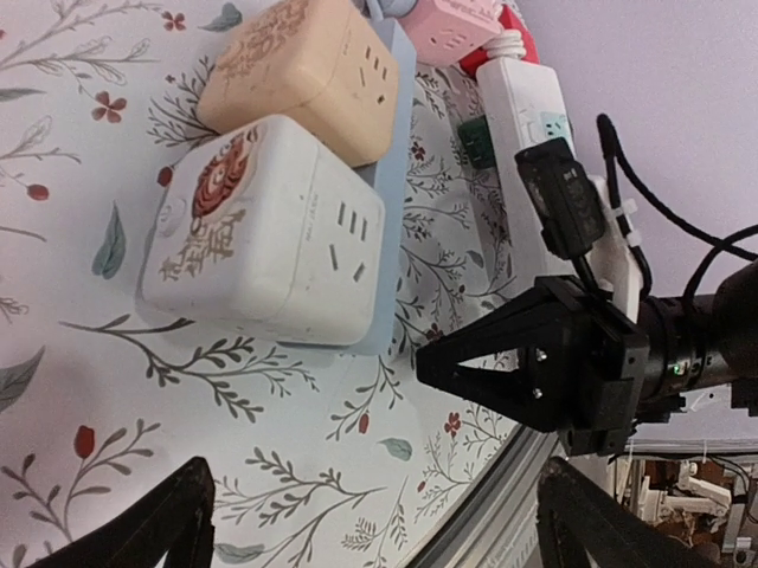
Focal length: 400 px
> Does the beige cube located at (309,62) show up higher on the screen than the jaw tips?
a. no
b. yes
b
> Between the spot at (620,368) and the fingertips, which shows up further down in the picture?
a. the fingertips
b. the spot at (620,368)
a
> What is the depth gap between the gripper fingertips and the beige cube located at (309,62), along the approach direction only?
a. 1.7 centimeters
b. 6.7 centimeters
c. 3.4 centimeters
b
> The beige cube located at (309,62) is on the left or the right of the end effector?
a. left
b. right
a
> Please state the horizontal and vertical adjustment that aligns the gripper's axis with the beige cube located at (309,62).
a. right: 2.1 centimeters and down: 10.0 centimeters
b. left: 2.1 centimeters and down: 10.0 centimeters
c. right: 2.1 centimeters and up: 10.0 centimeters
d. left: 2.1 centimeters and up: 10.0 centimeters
d
